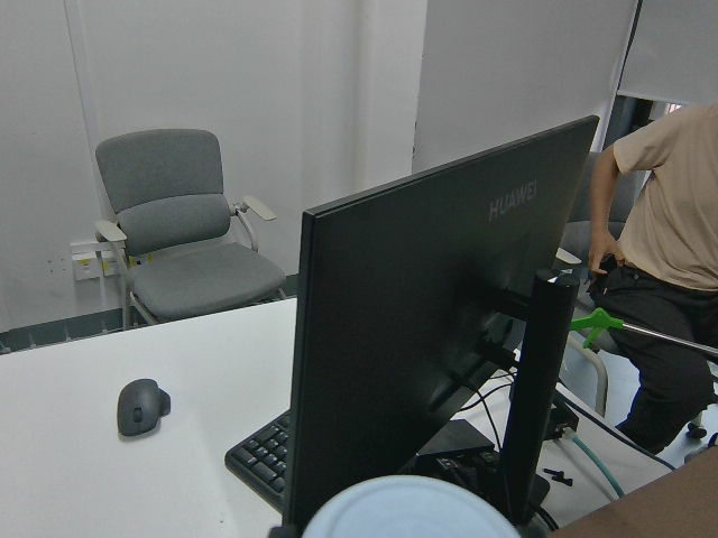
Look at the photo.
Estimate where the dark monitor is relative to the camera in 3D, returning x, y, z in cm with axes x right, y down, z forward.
(3.5, -0.7, 37.9)
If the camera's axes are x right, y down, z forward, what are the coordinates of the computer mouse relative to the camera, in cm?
(-31.3, 19.5, 74.6)
